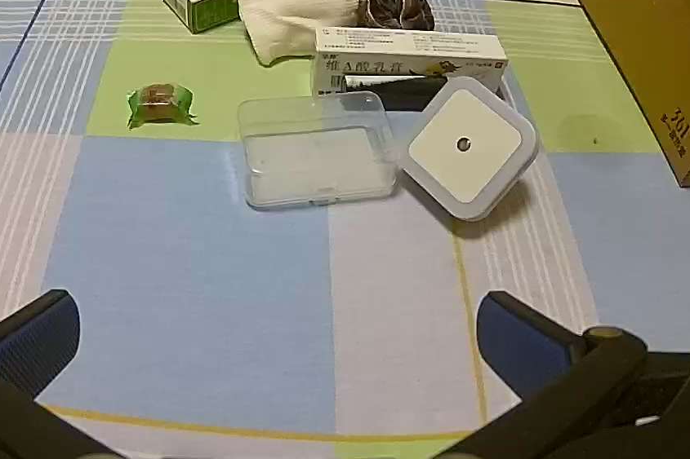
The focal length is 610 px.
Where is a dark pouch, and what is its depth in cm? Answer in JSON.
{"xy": [398, 6], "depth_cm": 39.7}
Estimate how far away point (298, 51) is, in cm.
41.7
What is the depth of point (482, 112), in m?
0.32
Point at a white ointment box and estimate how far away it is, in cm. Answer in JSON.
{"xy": [408, 61], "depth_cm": 37.6}
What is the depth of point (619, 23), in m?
0.42
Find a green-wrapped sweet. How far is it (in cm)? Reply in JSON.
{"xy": [159, 106], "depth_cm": 36.8}
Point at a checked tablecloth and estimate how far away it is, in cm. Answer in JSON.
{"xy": [174, 251], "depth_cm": 31.3}
